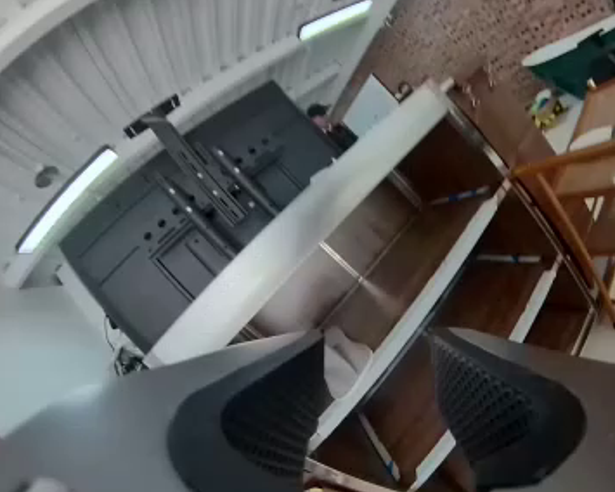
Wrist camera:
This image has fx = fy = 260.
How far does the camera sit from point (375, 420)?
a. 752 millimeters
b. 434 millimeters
a
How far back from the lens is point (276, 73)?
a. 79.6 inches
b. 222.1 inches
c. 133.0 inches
c
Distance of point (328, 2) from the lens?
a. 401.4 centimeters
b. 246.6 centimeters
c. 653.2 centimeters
b
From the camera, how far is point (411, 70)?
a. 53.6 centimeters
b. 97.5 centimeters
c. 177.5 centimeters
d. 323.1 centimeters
d
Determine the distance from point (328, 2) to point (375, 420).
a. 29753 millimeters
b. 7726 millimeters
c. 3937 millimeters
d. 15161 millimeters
c
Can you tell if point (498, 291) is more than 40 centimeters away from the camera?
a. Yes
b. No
a
